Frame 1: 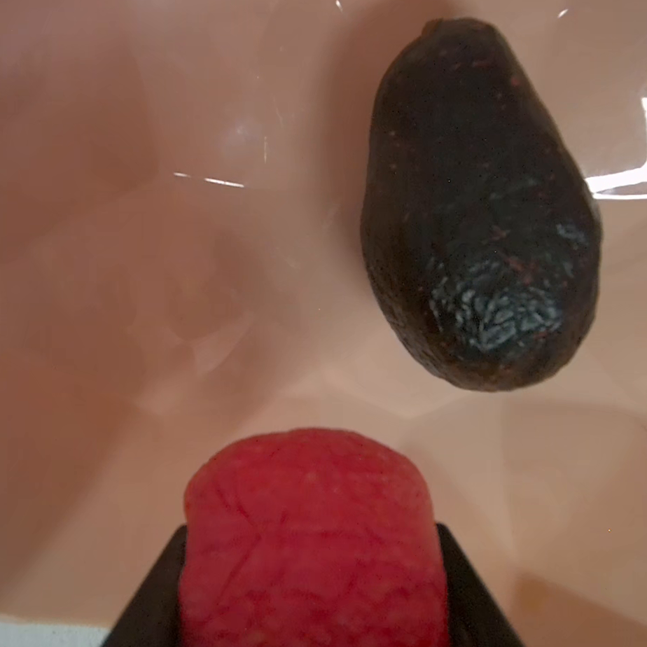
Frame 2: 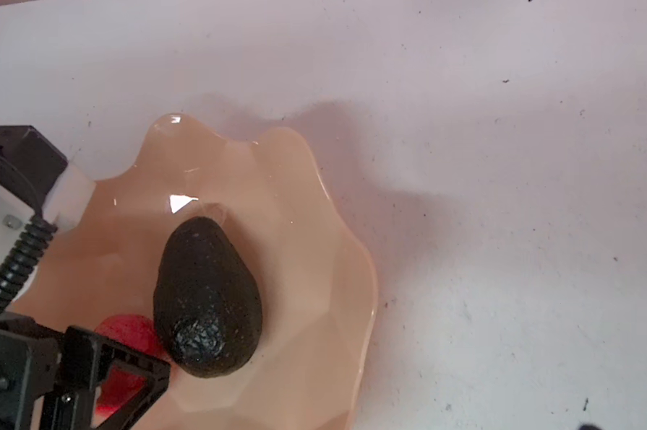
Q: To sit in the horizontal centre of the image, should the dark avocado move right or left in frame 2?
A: Right
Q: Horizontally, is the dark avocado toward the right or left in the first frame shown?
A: Right
